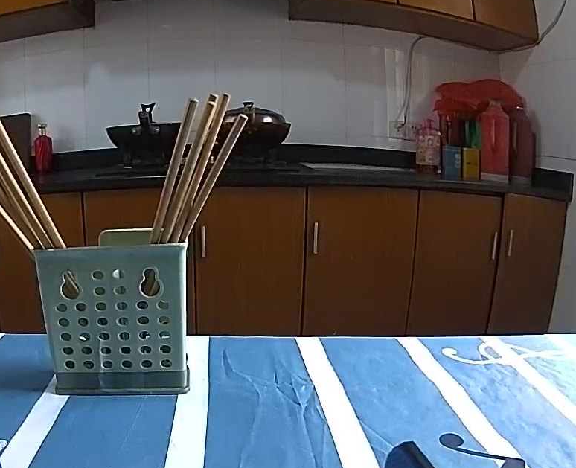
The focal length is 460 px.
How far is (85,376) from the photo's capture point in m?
0.372

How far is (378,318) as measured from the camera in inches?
65.15

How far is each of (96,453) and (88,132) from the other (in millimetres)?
1875

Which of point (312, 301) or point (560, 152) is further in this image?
point (560, 152)

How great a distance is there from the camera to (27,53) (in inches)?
70.44

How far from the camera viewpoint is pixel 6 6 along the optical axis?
1409mm

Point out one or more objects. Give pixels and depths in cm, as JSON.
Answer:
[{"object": "holder", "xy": [120, 319], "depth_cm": 37.0}]

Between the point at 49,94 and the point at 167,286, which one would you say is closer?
the point at 167,286

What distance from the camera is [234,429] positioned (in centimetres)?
34.3

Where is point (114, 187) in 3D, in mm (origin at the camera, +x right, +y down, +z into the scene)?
(-555, -165, 1422)

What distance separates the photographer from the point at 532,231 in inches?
66.19

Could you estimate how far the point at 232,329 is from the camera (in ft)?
5.178

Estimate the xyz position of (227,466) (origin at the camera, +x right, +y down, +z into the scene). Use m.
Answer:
(-0.039, 0.163, 0.294)

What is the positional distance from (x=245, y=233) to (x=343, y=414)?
116.9cm

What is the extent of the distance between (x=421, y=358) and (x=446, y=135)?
1.742 metres

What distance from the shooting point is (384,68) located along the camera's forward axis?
2.057m

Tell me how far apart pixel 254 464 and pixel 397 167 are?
1961 millimetres

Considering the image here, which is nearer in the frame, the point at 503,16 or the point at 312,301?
the point at 312,301
